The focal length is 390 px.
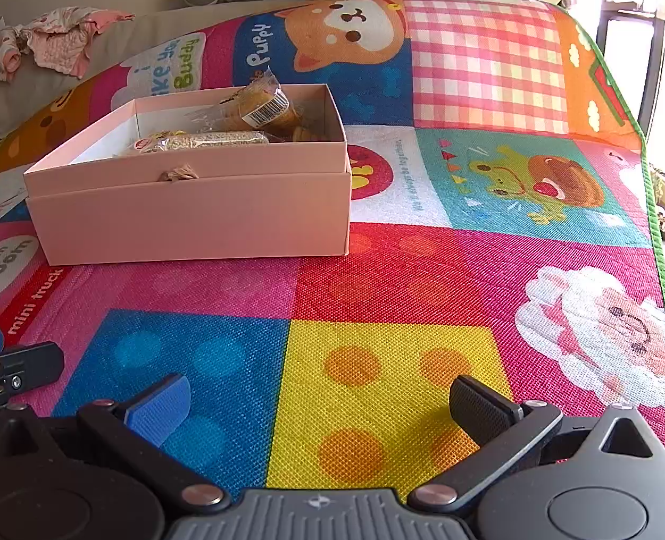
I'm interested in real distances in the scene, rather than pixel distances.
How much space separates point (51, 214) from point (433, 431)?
0.779 feet

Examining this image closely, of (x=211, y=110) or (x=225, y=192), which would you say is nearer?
(x=225, y=192)

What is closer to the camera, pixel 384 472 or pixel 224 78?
pixel 384 472

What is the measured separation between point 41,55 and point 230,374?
4.360 feet

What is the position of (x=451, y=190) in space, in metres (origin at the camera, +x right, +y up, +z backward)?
(0.100, 0.067, -0.319)

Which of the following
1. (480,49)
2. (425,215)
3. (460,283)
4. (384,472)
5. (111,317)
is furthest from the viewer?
(480,49)

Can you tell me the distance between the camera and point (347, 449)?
0.136m

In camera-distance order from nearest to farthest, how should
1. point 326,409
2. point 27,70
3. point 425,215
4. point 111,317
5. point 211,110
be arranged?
point 326,409 → point 111,317 → point 425,215 → point 211,110 → point 27,70

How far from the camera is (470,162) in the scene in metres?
0.358

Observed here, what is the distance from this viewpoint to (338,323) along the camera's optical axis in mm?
190

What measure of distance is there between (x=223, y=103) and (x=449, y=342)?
0.273m

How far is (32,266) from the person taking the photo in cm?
22.0

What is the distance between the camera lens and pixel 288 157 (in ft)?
0.643

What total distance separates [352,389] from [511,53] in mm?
430

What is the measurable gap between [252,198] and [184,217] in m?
0.040

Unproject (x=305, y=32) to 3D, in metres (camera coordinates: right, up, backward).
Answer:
(-0.028, 0.272, -0.398)

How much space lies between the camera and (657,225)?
0.288 meters

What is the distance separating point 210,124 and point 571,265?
308mm

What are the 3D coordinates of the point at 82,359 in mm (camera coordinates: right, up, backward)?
(-120, -42, -161)

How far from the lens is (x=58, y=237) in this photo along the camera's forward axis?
0.675 ft

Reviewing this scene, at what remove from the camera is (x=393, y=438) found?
140 mm

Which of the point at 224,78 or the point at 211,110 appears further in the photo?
the point at 224,78

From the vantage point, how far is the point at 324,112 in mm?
317
